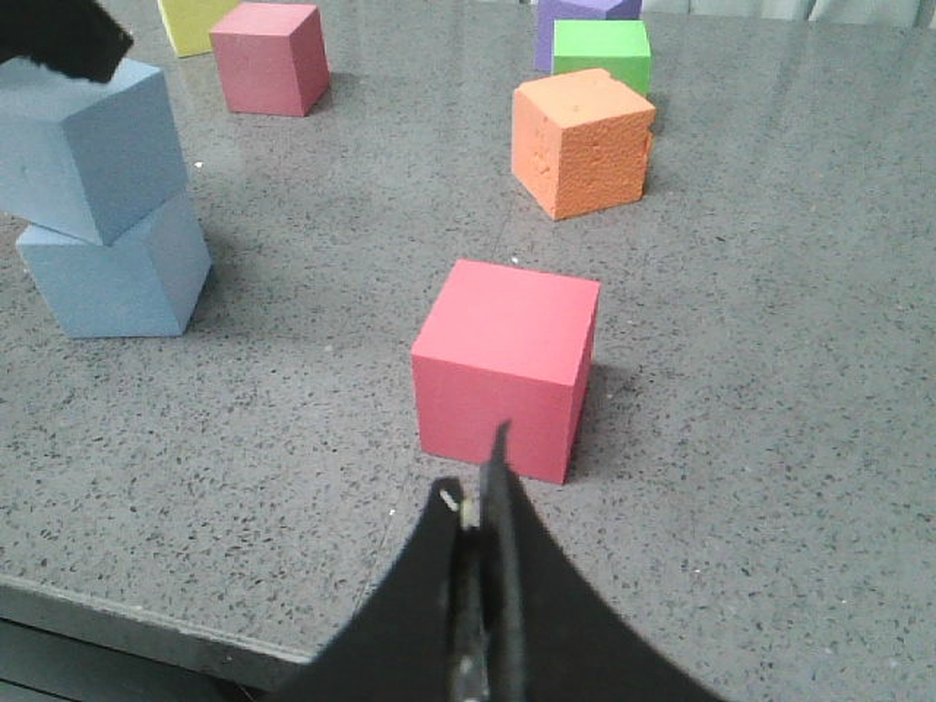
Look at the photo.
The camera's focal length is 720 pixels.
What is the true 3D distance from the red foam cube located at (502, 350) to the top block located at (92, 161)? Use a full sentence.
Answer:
The top block located at (92, 161) lies at a distance from the red foam cube located at (502, 350) of about 19.2 cm.
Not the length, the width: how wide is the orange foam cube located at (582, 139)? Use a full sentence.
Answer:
To fit around the orange foam cube located at (582, 139), the fingers should spread 8.5 cm.
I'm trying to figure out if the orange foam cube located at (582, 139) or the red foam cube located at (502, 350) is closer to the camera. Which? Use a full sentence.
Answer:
Out of the orange foam cube located at (582, 139) and the red foam cube located at (502, 350), closest to the camera is the red foam cube.
